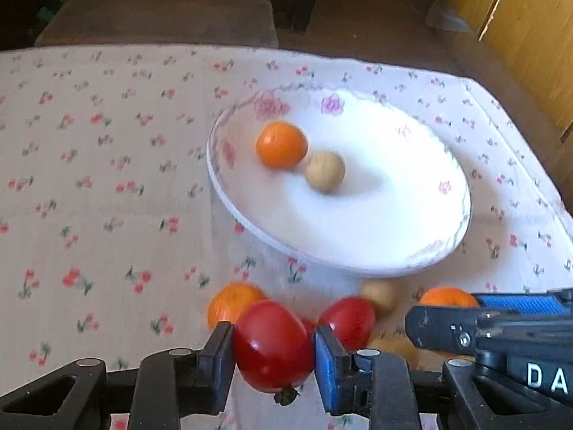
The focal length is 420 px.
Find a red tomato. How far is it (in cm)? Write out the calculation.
Position in the image: (351, 317)
Opposite edges: (334, 303), (371, 338)
Size in the image = sqrt((371 - 334)**2 + (338 - 303)**2) = 51 px
Actual size ~ 2.8 cm
Depth = focal length * actual size / size in the image = 420 * 2.8 / 51 = 23.1 cm
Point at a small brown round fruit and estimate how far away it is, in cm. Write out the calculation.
Position in the image: (323, 171)
Opposite edges: (318, 191), (331, 151)
Size in the image = sqrt((331 - 318)**2 + (191 - 151)**2) = 42 px
Actual size ~ 3.0 cm
Depth = focal length * actual size / size in the image = 420 * 3.0 / 42 = 30.0 cm
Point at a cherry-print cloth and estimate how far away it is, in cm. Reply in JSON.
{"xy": [53, 225], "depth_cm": 24.6}
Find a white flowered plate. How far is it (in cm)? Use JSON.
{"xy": [398, 212], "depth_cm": 30.0}
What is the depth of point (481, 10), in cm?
95.4
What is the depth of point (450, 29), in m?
1.123
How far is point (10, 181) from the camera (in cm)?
25.9
